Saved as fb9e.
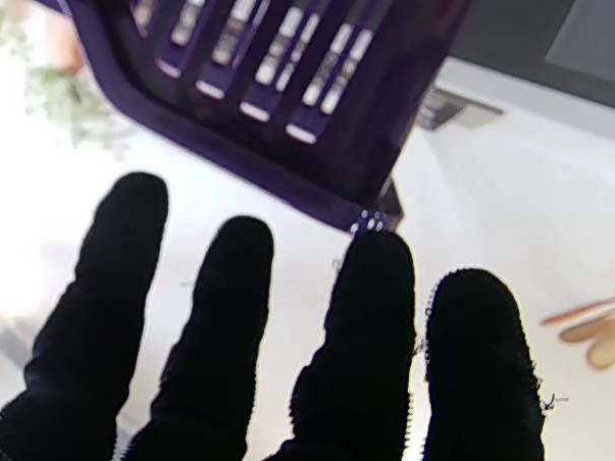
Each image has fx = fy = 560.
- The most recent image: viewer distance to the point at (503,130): 623 mm
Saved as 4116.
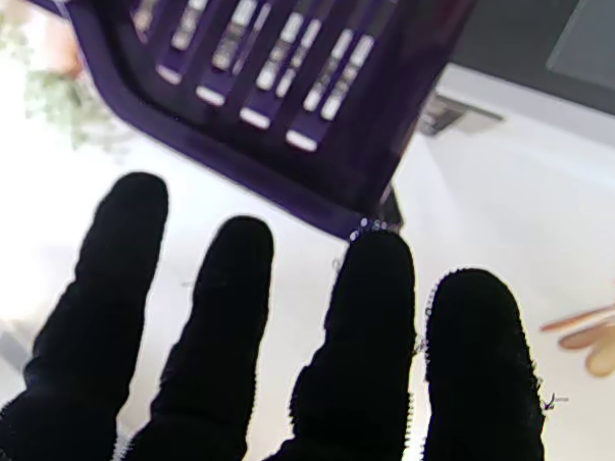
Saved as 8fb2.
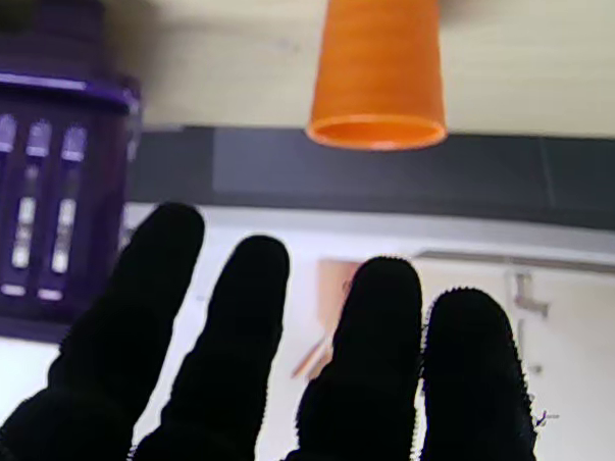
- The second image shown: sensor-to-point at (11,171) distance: 799 mm
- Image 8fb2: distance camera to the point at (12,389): 710 mm
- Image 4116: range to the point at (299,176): 223 mm
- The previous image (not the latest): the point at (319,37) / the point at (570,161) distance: 448 mm
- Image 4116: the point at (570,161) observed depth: 600 mm
